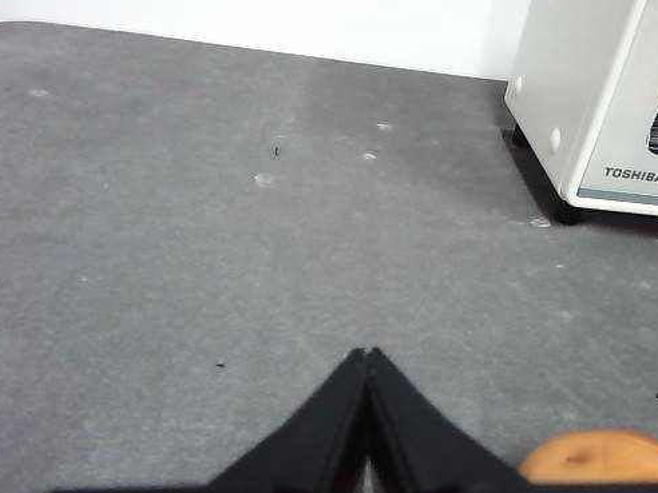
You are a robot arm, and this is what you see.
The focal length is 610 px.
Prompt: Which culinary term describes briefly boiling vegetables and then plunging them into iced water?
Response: Blanching

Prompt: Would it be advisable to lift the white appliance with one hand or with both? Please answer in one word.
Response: Both

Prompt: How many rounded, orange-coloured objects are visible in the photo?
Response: Only one

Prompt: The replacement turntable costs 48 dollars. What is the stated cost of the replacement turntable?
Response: The replacement turntable costs 48 dollars.

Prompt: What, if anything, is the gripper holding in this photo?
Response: Nothing

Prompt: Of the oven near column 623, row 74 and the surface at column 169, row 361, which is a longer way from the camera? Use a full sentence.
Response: Between the surface at column 169, row 361 and the oven near column 623, row 74, the one that lies farther from the camera is the oven near column 623, row 74.

